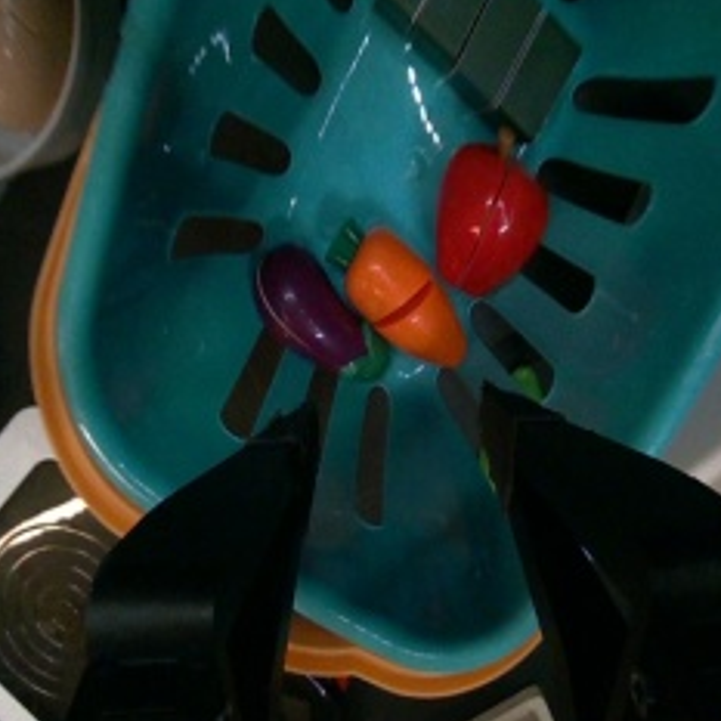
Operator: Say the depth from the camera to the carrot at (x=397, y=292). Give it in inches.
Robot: It's 10 in away.
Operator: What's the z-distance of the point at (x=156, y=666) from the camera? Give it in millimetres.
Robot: Its depth is about 71 mm.
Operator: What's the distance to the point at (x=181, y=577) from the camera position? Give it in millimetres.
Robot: 73 mm or so.
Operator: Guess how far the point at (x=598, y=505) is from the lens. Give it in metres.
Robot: It's roughly 0.08 m from the lens.
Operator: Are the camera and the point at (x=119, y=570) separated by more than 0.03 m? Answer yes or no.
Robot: yes
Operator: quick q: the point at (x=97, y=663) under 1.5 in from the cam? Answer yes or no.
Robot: no
